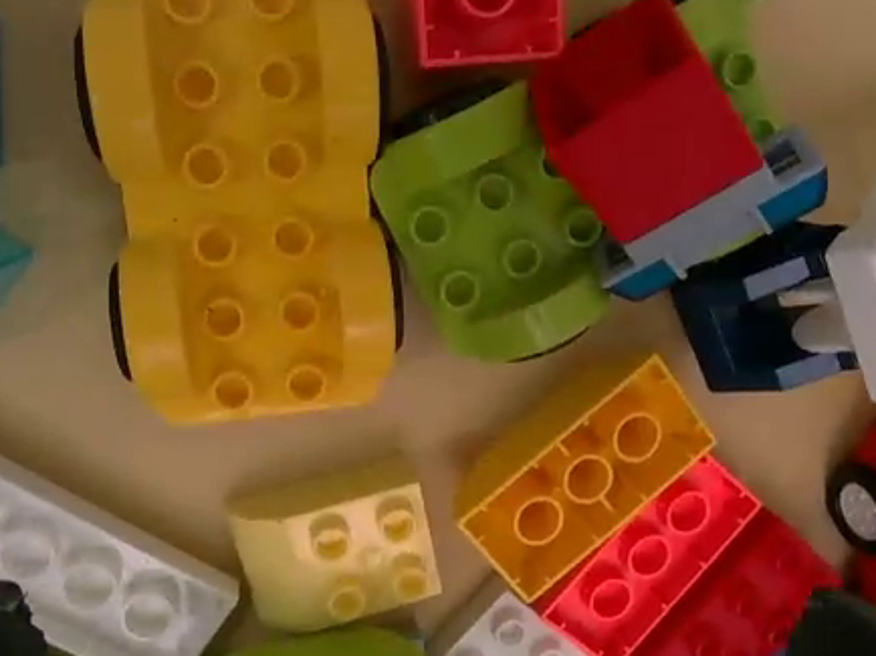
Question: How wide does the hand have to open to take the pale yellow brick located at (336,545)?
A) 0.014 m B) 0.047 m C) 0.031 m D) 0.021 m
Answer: B)

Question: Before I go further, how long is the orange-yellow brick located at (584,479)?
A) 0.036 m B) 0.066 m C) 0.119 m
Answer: B)

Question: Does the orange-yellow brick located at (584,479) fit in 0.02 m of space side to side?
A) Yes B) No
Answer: B)

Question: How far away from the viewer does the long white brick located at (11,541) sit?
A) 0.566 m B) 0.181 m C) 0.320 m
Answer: B)

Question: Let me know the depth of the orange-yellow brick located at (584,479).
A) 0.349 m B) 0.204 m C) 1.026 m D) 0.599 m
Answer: B)

